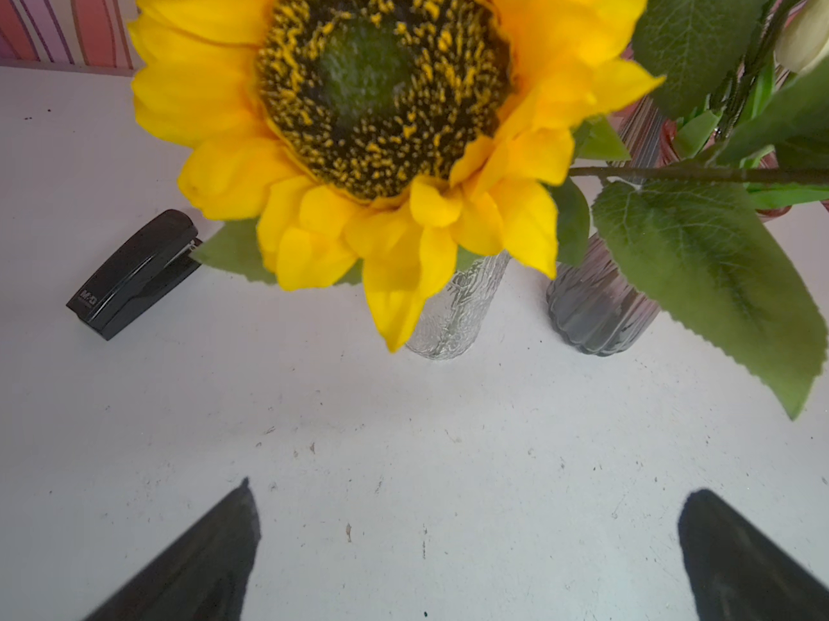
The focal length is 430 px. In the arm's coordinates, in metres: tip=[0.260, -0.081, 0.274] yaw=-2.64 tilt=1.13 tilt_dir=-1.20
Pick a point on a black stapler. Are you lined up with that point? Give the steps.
Black stapler: at (153, 263)
Where the gripper would land if lowered straight down: (366, 581)
Offset right in the picture ≈ -0.196 m
Offset up in the picture ≈ 0.191 m
Picture right, in the arm's axes = (cos(yaw), sin(yaw)) = (cos(-2.64), sin(-2.64)) = (-0.877, -0.481)
Picture up, in the arm's axes = (-sin(yaw), cos(yaw)) = (0.481, -0.877)
Move = offset right × picture right + offset up × picture up = -0.196 × (-0.877, -0.481) + 0.191 × (0.481, -0.877) = (0.264, -0.073) m
Goal = tip + move = (0.260, -0.081) + (0.264, -0.073) = (0.524, -0.154) m
Distance to move = √(0.264² + (-0.073)²) = 0.274 m
Lined up (within 0.02 m)? 0.274 ≥ 0.02, so no
